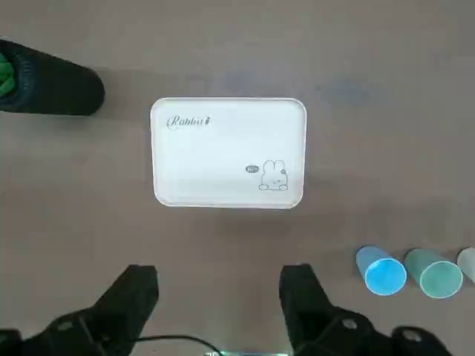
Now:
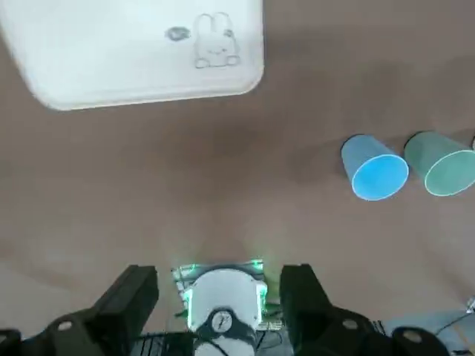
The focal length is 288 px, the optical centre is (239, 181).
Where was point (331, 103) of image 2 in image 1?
[347, 220]
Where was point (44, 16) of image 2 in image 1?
[178, 153]
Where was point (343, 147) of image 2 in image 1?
[357, 252]
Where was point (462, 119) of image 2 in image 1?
[444, 241]
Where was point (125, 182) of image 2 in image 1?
[192, 263]
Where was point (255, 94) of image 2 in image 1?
[297, 210]
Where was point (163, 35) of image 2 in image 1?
[243, 169]
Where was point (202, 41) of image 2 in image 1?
[266, 174]
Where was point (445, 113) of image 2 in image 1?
[431, 235]
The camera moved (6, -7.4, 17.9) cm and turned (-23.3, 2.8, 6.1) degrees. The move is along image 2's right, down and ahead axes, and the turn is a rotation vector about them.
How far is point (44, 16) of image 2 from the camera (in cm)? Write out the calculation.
Match in image 1: (178, 153)
Lens distortion: small
Corrected for the turn = (178, 153) rotated by (23.3, -2.8, -6.1) degrees = (144, 30)
Parallax in x = 144 - 44 = 100 px
Pixels from centre = 144 - 239 = -95 px
Depth = (focal length * move right - pixels from centre * move ahead) / parallax = (288 * 6 - (-95) * 17.9) / 100 = (1728 - (-1700.5)) / 100 = 3428.5 / 100 = 34.3 cm
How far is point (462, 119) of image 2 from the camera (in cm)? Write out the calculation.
Match in image 1: (444, 241)
Lens distortion: small
Corrected for the turn = (444, 241) rotated by (23.3, -2.8, -6.1) degrees = (425, 101)
Parallax in x = 425 - 462 = -37 px
Pixels from centre = 425 - 239 = 186 px
Depth = (focal length * move right - pixels from centre * move ahead) / parallax = (288 * 6 - 186 * 17.9) / (-37) = (1728 - 3329.4) / (-37) = -1601.4 / (-37) = 43.3 cm
